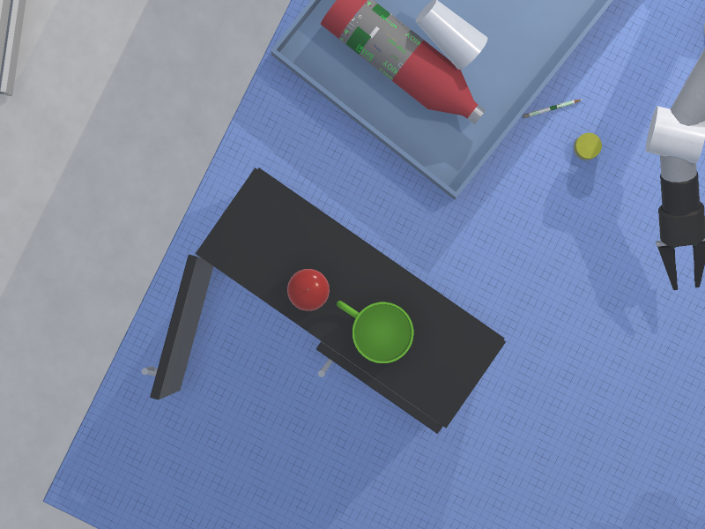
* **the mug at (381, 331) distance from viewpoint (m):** 3.50
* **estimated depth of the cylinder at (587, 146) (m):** 3.91
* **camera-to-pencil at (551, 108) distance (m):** 3.95
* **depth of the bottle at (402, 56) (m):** 3.86
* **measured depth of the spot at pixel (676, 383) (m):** 3.94
